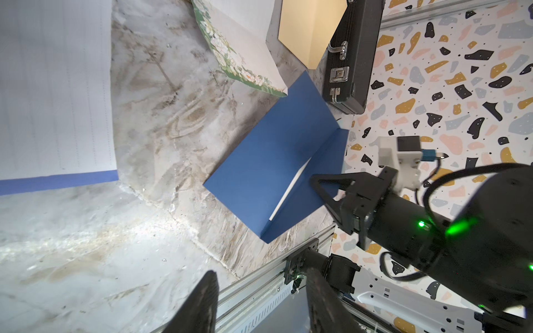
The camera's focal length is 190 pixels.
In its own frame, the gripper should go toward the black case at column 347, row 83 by 18.4 centimetres right and 6.7 centimetres up.
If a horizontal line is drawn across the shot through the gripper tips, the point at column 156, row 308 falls below it.
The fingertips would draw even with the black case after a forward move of 38.5 centimetres.
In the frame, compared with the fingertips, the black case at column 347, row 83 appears higher.
